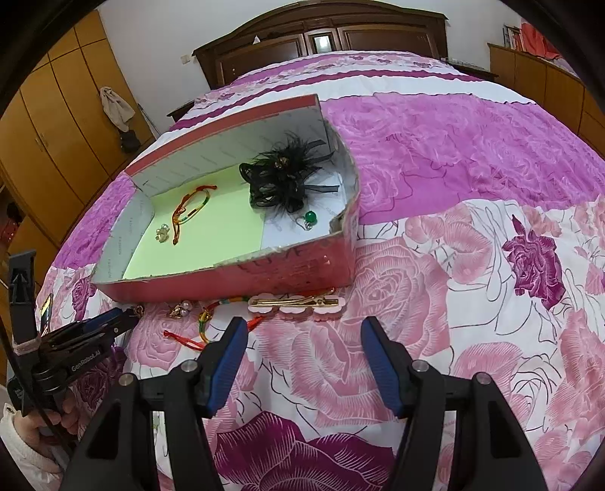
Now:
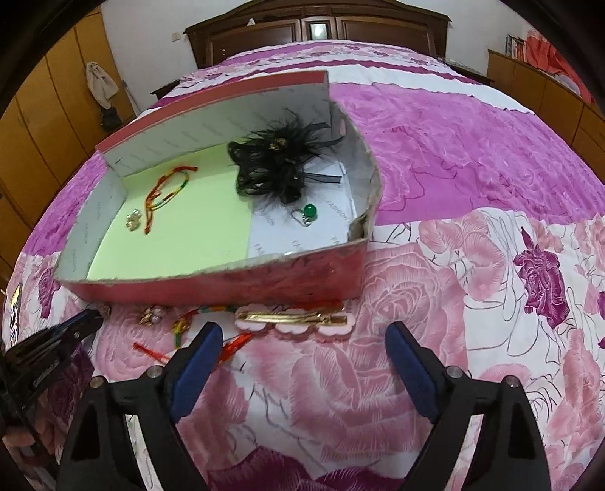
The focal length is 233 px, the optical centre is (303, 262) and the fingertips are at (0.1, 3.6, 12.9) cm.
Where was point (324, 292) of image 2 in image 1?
[319, 281]
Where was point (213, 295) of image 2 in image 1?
[231, 288]
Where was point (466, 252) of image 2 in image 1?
[446, 240]
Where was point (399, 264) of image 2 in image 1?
[386, 256]
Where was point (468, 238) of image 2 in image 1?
[450, 228]
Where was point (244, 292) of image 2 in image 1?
[255, 284]
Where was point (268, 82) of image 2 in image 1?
[269, 109]
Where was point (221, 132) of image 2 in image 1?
[233, 154]
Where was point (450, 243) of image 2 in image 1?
[432, 233]
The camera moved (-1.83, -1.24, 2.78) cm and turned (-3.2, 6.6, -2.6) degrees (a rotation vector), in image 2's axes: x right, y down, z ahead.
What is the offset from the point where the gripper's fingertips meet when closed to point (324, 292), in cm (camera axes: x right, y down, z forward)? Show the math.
In image 1: (319, 281)
Lens distortion: small
With the camera's turn undone = (319, 281) rotated by (3.2, -6.6, 2.6) degrees = (292, 268)
Parallax in x = 292 - 324 = -32 px
Pixels from centre = 292 - 303 = -11 px
Depth = (focal length * move right - pixels from centre * move ahead) / parallax = (233 * (-1.83) - (-11) * 2.78) / (-32) = (-426.39 - (-30.58)) / (-32) = -395.81 / (-32) = 12.4 cm
Right of the camera = (x - centre x) * depth / focal length = (324 - 303) * 12.4 / 233 = 1.1 cm
Down from the camera = (y - centre y) * depth / focal length = (292 - 262) * 12.4 / 233 = 1.6 cm
Offset = (right, down, depth) - fingertips = (1.1, 1.6, 12.4) - (0.1, 3.6, 12.9) = (1.0, -2.0, -0.5) cm
Between the fingers? no
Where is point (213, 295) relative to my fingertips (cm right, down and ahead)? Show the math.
In image 1: (231, 288)
Lens distortion: too large to triangulate
Depth ~ 11.9 cm
Right of the camera ~ -4.9 cm
Down from the camera ~ 1.8 cm
Offset = (right, down, depth) - fingertips = (-4.9, 1.8, 11.9) - (0.1, 3.6, 12.9) = (-5.0, -1.8, -1.0) cm
Between the fingers? no
